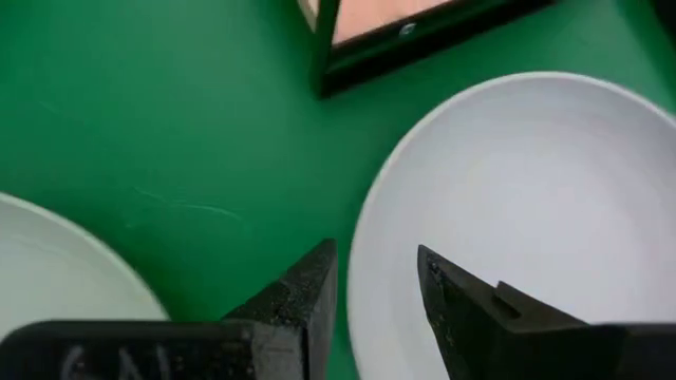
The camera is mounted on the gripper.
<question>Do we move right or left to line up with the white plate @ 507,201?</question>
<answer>I'm going with right.</answer>
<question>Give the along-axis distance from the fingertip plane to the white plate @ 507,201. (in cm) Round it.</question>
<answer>That'd be 6 cm.</answer>
